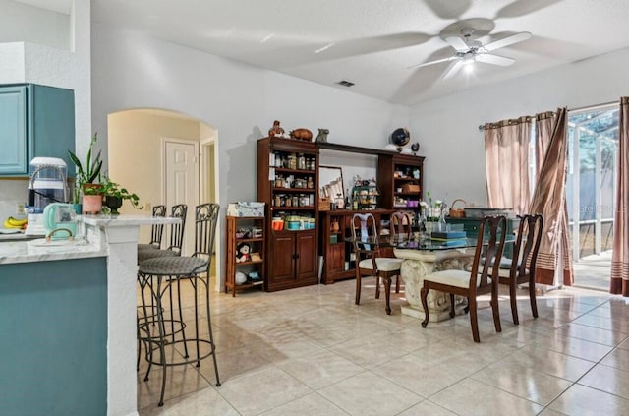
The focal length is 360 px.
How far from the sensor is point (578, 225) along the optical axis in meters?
5.06

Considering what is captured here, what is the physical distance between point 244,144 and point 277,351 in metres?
3.01

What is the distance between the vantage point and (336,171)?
596 centimetres

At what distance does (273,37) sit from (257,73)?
99 centimetres

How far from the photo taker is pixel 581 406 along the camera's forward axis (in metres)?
2.05

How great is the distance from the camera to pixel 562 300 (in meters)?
4.30

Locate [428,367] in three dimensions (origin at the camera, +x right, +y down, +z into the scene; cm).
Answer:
(82, 114, 254)

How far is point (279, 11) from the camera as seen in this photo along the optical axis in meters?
3.54

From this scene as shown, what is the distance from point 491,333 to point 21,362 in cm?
335

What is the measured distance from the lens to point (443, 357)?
8.86 ft

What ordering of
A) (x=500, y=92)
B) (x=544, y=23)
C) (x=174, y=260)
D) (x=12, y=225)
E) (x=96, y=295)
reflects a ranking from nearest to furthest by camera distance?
(x=96, y=295) → (x=174, y=260) → (x=12, y=225) → (x=544, y=23) → (x=500, y=92)

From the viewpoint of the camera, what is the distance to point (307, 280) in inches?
199

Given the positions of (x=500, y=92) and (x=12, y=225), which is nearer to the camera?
(x=12, y=225)

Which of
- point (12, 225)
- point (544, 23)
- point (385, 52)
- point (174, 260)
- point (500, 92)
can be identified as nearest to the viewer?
point (174, 260)

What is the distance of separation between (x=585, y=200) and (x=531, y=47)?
228 centimetres

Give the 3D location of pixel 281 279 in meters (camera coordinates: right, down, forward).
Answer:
(-0.45, 0.97, 4.81)

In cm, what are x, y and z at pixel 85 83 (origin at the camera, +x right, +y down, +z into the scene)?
(-203, -110, 315)

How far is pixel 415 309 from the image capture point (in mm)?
3674

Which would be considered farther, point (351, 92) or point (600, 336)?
point (351, 92)

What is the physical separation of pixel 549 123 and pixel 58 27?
236 inches

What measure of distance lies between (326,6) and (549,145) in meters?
3.59

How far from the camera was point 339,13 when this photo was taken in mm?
3584

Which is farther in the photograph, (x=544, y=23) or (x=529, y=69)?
(x=529, y=69)
